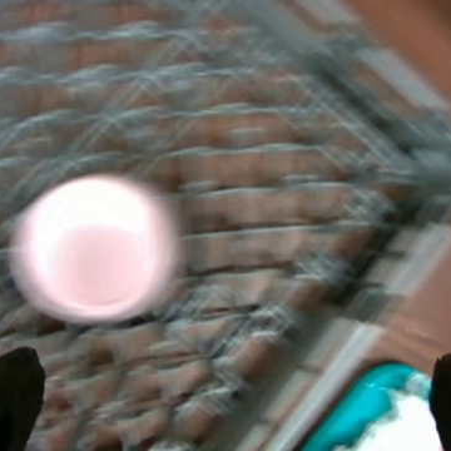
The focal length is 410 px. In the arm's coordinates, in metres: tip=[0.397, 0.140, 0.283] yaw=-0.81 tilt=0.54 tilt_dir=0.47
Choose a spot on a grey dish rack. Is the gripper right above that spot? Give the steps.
Grey dish rack: at (242, 102)
Going straight down, the gripper lands at: (186, 281)
Gap right in the picture ≈ 0.050 m
Gap up in the picture ≈ 0.165 m
Picture right, in the arm's axes = (cos(yaw), sin(yaw)) = (cos(-0.81), sin(-0.81)) = (0.689, -0.724)
Picture up, in the arm's axes = (-sin(yaw), cos(yaw)) = (0.724, 0.689)
Move = gap right * picture right + gap up * picture up = 0.050 * (0.689, -0.724) + 0.165 * (0.724, 0.689) = (0.154, 0.077) m
Goal = tip + move = (0.397, 0.140) + (0.154, 0.077) = (0.551, 0.217) m
Length of the move = sqrt(0.154^2 + 0.077^2) = 0.172 m
Lined up (within 0.02 m)? 0.172 >= 0.02, so no
